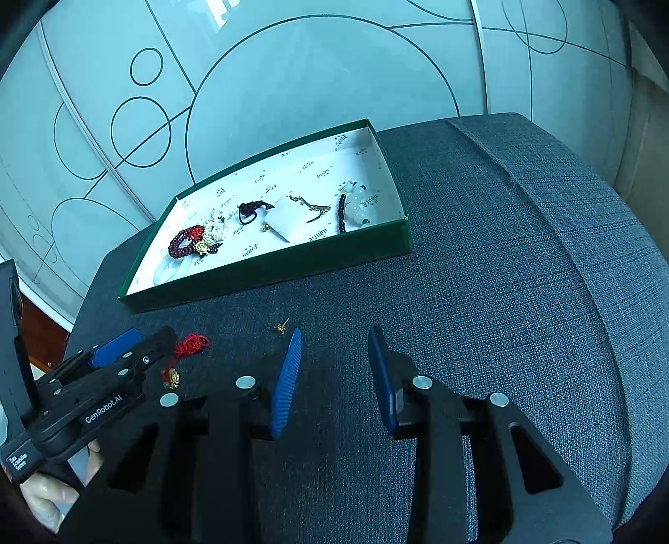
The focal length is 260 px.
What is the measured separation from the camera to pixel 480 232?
0.18 meters

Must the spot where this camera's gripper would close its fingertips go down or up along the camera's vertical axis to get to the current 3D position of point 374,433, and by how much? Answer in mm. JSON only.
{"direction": "down", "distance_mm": 53}

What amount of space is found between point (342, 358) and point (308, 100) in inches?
14.45

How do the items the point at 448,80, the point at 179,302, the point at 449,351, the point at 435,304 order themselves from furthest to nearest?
the point at 448,80 > the point at 179,302 > the point at 435,304 > the point at 449,351

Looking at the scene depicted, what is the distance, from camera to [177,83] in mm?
271

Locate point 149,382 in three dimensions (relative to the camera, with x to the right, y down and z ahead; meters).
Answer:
(-0.183, 0.110, 0.187)

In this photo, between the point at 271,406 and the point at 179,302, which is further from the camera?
the point at 179,302

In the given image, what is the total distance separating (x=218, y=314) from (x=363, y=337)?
0.13m

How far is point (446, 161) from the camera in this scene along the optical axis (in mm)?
246

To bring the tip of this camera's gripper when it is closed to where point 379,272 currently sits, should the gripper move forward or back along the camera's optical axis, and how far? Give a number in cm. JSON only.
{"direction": "forward", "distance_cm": 5.7}

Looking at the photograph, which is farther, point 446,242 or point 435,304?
point 446,242

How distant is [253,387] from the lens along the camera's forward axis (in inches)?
2.85

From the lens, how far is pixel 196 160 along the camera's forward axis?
39.0 cm

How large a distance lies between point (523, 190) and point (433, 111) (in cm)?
24.9

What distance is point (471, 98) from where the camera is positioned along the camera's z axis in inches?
12.65

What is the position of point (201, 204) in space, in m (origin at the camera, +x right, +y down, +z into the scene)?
(-0.217, -0.109, 0.371)

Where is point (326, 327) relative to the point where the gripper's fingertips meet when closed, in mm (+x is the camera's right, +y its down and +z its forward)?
(-7, 2, 43)

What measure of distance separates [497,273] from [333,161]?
0.787ft

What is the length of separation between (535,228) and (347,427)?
203 mm

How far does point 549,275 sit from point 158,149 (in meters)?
0.58

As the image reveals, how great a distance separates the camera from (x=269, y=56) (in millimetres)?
270

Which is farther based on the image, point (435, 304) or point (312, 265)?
point (312, 265)

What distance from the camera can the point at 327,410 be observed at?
0.14 m

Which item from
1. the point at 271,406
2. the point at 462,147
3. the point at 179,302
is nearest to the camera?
the point at 271,406

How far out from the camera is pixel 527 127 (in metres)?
0.25

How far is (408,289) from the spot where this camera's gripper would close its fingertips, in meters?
0.07

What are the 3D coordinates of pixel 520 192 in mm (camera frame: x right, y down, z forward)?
(174, -73, 187)
